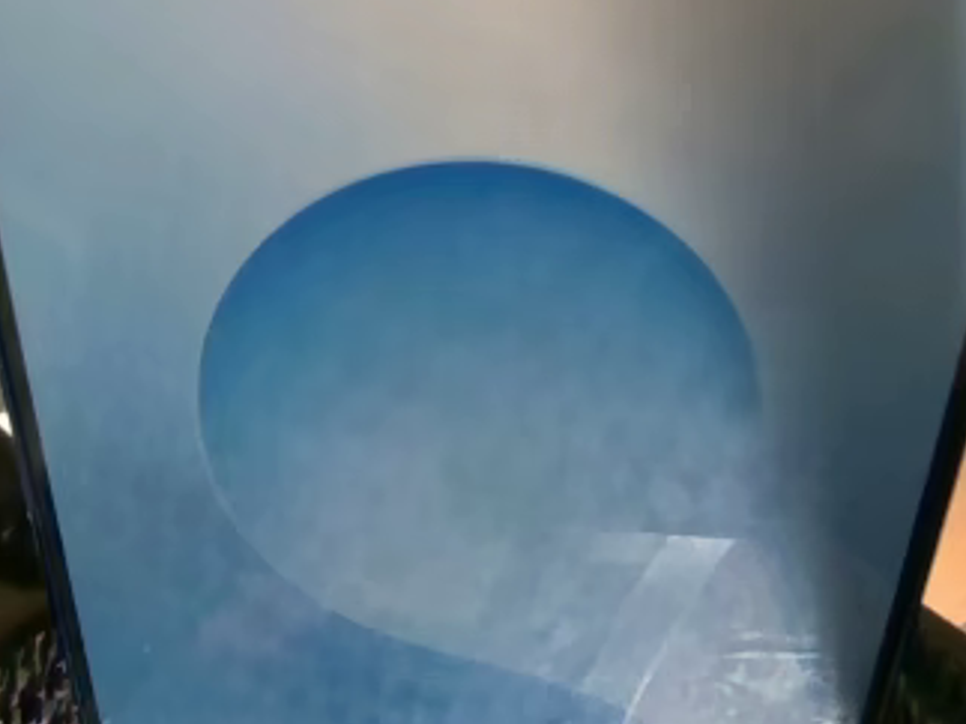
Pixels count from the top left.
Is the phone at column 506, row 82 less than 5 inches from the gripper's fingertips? Yes
